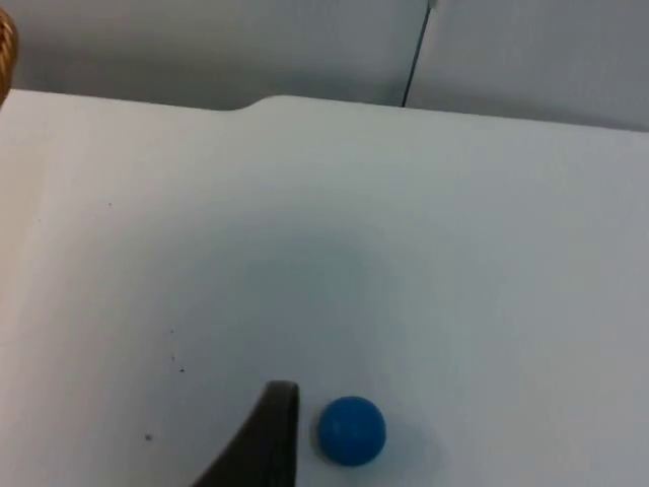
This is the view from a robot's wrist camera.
1. Tell me if the ball at (350, 429) would slide into a 3 centimeters opening without touching the sides. Yes or no?
no
2. Quick one: depth of the ball at (350, 429)?
approx. 38.2 centimeters
